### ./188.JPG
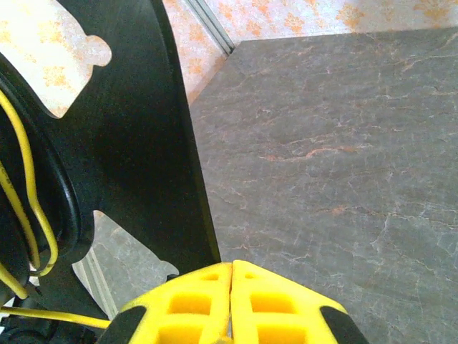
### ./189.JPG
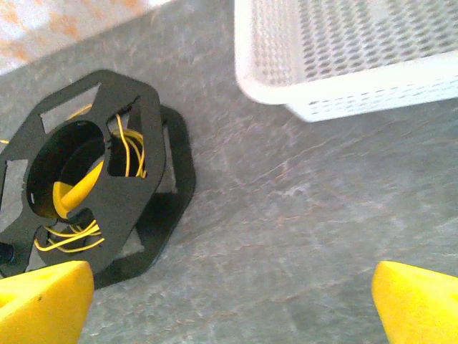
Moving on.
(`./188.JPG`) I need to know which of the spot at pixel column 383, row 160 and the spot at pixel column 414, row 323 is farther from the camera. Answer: the spot at pixel column 383, row 160
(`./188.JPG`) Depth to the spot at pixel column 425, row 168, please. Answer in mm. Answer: 340 mm
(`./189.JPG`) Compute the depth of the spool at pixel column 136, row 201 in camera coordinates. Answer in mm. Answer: 266 mm
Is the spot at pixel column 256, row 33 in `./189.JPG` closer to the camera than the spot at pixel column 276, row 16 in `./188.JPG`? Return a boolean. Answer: true
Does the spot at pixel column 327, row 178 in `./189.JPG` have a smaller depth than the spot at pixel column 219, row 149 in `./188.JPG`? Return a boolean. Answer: true
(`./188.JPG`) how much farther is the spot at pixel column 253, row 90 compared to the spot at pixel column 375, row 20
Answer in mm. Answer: 145 mm
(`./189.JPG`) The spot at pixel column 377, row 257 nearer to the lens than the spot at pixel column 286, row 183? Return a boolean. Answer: true
